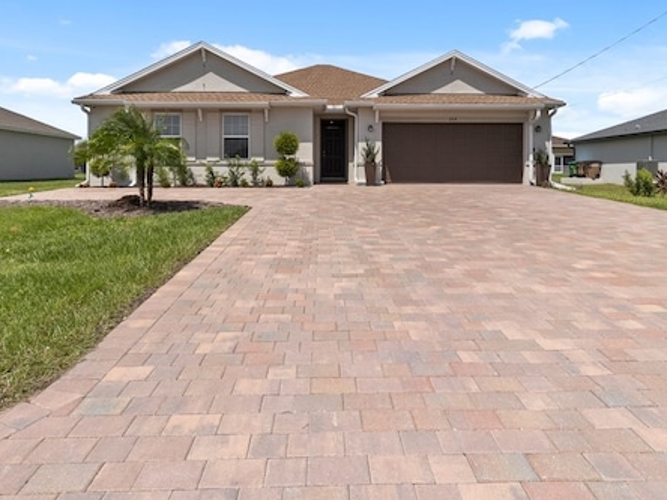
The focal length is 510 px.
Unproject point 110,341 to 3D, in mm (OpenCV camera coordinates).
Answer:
(-1735, 710, 3996)

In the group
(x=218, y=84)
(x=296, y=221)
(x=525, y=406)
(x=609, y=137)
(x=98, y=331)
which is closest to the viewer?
(x=525, y=406)

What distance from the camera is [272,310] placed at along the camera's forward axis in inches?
190

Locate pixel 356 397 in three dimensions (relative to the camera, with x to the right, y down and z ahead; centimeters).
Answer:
(14, 89, 313)

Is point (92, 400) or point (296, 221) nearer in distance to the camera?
point (92, 400)

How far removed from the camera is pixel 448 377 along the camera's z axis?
11.1ft

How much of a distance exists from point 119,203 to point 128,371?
397 inches

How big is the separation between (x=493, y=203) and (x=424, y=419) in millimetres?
11766

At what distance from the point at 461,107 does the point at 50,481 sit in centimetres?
1957

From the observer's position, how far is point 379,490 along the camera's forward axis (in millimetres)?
2286

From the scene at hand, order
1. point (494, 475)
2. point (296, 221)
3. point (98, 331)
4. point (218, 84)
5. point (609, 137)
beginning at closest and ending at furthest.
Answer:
point (494, 475) → point (98, 331) → point (296, 221) → point (218, 84) → point (609, 137)

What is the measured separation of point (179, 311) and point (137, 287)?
2.93 ft

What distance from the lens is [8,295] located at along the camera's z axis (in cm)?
505

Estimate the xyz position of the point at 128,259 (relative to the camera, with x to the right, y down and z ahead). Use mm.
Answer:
(-2668, 113, 6654)

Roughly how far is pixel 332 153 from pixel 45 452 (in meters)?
20.7

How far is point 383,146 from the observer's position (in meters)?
21.2

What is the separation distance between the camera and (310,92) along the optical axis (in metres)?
24.0

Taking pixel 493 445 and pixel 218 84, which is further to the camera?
pixel 218 84

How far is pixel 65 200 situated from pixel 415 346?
1302cm

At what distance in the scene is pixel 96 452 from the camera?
8.40 ft

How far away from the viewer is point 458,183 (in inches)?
821

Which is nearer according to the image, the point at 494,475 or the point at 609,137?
the point at 494,475

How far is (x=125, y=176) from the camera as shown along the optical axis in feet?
63.5
